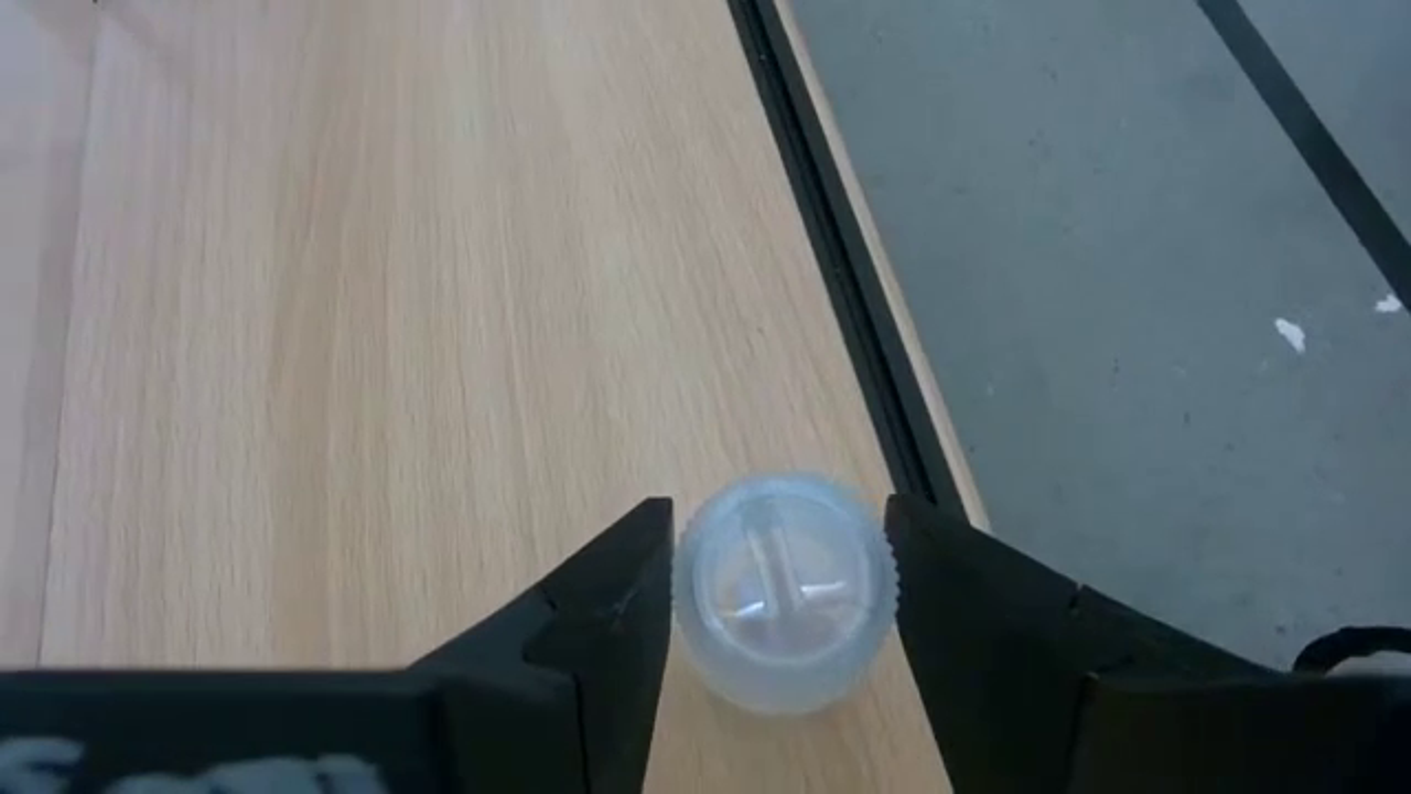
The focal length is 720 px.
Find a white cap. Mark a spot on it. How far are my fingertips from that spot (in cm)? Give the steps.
Where the fingertips would meet: at (778, 522), depth ≈ 10.9 cm
White cap: at (785, 565), depth ≈ 9.5 cm
Ahead = object depth − fingertip depth = 9.5 − 10.9 = -1.4 cm
Right of the fingertips ≈ 0.0 cm
Down from the fingertips ≈ 0.4 cm
Distance = √(ahead² + right² + down²) = √((-1.4)² + 0.0² + 0.4²) = 1.5 cm
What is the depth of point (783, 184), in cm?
19.4
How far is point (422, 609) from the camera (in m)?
0.157
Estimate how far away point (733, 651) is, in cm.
9.4
